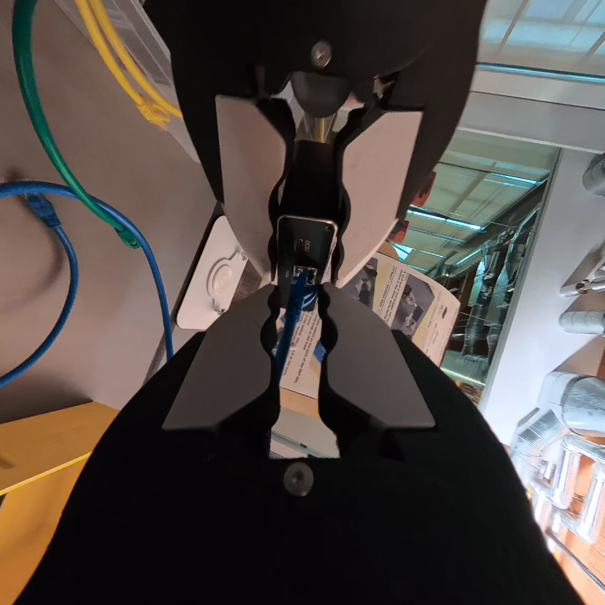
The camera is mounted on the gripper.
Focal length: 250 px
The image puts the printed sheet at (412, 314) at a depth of 47.9 cm.
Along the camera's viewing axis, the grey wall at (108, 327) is 33.2 cm out.
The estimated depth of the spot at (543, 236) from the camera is 245.3 cm.
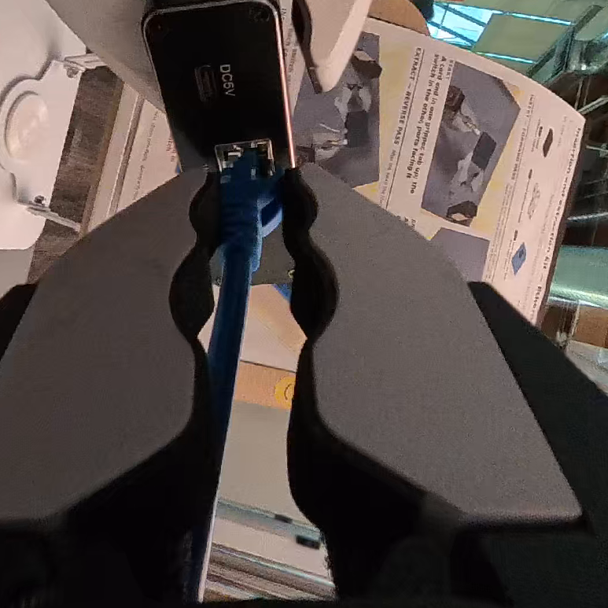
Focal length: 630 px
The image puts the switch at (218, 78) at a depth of 12.6 cm.
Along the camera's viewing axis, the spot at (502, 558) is 6.7 cm out.
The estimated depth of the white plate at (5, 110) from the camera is 49.6 cm.
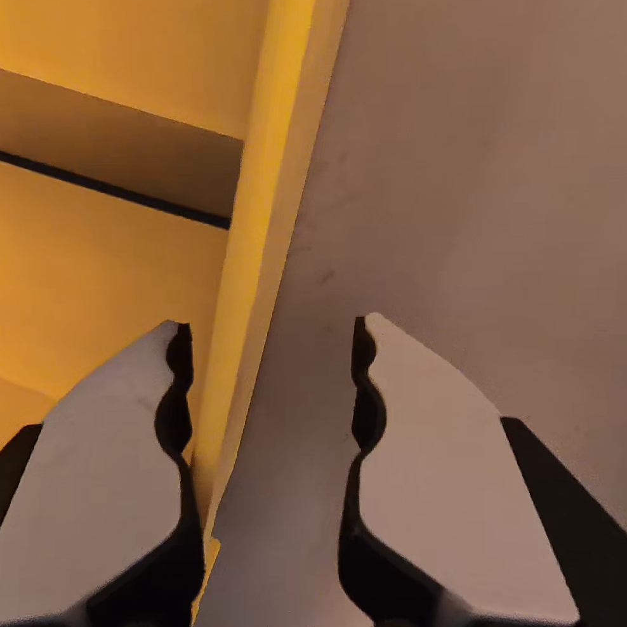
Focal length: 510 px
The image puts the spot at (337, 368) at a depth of 18.9 cm.
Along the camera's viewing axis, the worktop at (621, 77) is 14.0 cm out.
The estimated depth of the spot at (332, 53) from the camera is 12.8 cm.
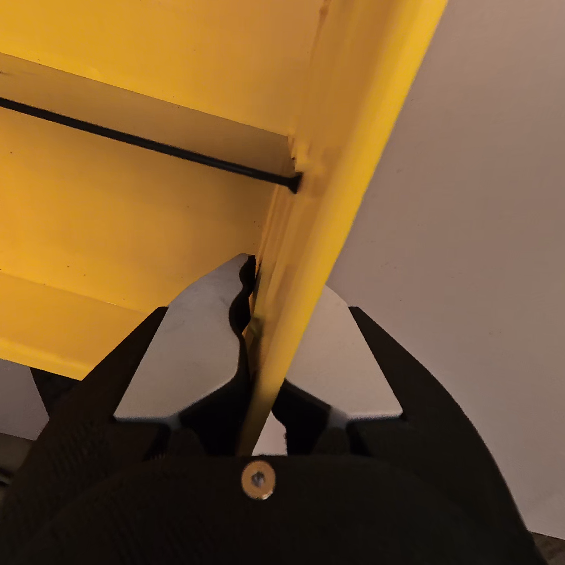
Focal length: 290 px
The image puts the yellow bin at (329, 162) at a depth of 5.5 cm.
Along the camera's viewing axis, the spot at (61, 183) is 15.0 cm out.
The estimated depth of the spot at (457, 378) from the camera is 20.9 cm.
